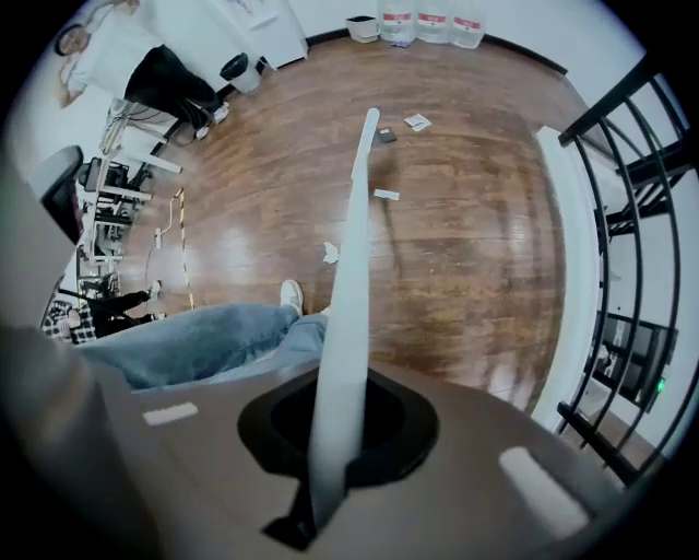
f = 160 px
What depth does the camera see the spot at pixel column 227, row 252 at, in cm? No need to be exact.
84 centimeters.
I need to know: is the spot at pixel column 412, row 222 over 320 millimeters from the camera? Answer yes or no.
Yes.
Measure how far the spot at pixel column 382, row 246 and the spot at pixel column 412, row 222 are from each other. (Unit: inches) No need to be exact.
6 inches.
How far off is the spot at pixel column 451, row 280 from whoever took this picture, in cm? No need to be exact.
59 centimeters.
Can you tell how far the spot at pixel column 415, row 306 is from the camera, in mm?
629 millimeters.
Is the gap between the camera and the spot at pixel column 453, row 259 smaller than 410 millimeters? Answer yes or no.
No.
